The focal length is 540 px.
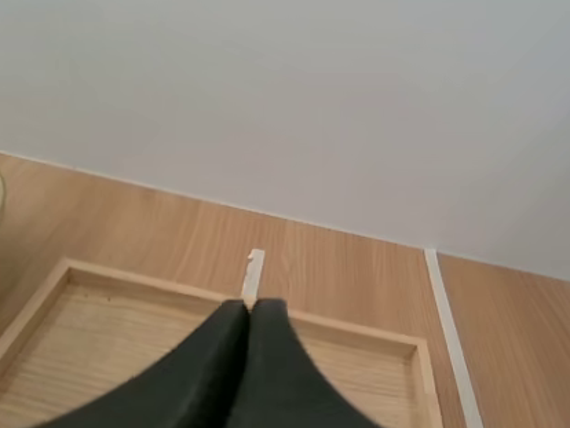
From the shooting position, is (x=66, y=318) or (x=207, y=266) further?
(x=207, y=266)

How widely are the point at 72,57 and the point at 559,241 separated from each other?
478 millimetres

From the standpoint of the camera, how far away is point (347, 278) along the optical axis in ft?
1.51

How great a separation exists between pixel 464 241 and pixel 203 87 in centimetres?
28.6

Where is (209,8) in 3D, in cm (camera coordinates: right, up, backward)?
(-6.0, 16.4, -42.0)

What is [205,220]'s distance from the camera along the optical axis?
48.8 centimetres

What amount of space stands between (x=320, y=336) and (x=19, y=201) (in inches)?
10.84

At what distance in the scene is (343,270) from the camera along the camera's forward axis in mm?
469

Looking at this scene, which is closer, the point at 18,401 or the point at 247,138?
the point at 18,401

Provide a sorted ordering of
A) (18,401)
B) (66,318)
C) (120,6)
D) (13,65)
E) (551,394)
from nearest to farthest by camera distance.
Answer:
(18,401), (66,318), (551,394), (120,6), (13,65)

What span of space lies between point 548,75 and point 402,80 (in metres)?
0.12

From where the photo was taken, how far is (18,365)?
318 millimetres

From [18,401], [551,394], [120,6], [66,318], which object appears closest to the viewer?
[18,401]

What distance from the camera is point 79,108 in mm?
479

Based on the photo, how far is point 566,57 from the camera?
41.1cm

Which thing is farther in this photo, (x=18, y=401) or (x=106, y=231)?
(x=106, y=231)

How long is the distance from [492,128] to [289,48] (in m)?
0.19

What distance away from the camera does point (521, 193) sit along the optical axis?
48.1 centimetres

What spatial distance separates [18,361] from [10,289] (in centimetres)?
7.4

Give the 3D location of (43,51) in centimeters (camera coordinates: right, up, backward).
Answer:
(-20.5, 13.8, -45.4)

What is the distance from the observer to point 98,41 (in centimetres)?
44.4

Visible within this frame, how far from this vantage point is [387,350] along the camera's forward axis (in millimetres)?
379

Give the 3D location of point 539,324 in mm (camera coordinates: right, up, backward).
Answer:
(222, -96, -460)
